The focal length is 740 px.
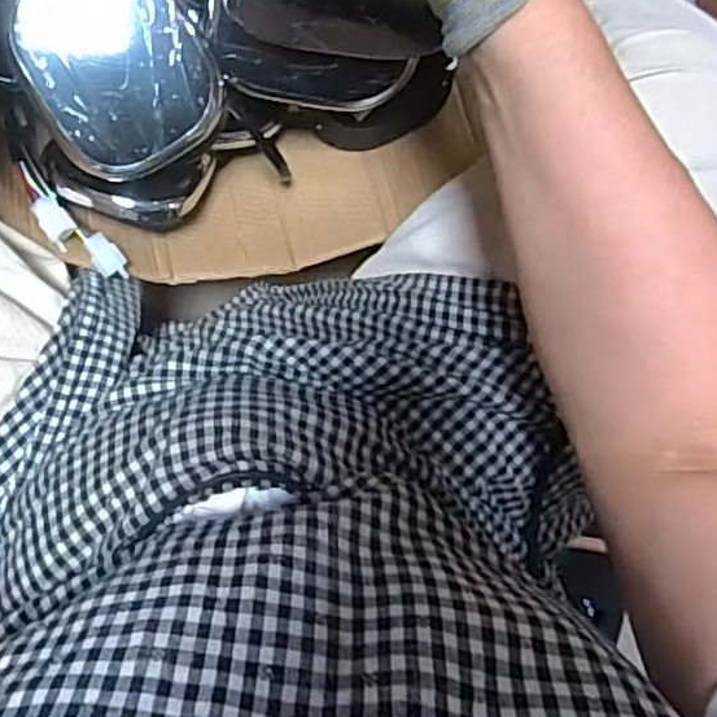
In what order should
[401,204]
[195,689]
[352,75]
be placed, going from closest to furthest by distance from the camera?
[195,689] → [352,75] → [401,204]

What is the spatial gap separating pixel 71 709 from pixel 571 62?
0.925ft

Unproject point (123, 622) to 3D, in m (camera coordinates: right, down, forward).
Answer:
(-0.081, 0.089, 0.255)

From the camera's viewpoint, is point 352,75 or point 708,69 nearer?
point 708,69

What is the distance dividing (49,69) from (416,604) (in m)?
0.362

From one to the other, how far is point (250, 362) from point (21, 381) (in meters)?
0.134

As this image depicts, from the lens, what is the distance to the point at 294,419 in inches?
14.54

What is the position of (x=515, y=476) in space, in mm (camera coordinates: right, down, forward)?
(85, 64, 465)

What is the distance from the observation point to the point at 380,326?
482 millimetres

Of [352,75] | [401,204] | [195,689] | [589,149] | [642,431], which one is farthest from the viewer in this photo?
[401,204]

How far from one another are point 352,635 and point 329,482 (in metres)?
0.100

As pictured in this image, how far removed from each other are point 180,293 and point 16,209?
34.8cm

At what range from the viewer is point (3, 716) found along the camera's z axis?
22.9cm

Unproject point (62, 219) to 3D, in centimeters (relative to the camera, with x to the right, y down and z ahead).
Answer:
(-20.2, -9.4, 46.9)

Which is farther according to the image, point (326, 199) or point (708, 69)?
point (326, 199)

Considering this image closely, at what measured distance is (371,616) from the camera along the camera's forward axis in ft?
0.889

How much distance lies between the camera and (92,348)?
1.445ft

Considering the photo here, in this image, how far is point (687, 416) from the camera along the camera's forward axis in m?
0.320

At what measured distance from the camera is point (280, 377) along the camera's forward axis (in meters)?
0.424

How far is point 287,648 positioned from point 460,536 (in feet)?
0.334

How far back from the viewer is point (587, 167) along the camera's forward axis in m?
0.302

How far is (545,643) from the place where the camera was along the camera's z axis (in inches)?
10.83

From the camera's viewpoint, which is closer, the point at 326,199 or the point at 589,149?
the point at 589,149
